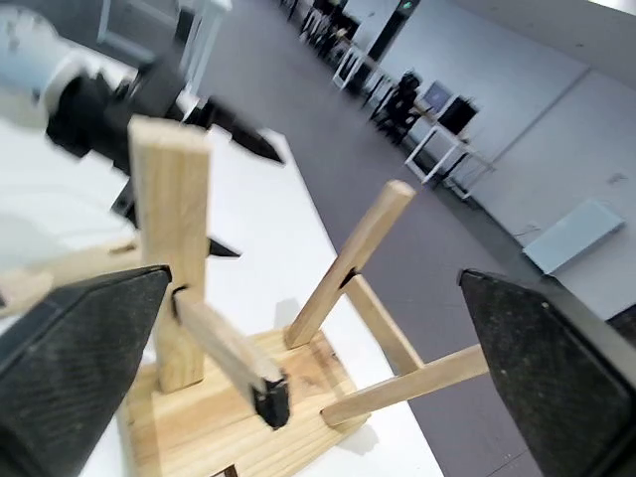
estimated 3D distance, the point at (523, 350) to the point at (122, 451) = 29.4 centimetres
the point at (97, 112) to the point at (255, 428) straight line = 27.7 centimetres
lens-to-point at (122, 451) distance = 23.7 centimetres
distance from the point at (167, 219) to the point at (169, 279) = 7.8 centimetres
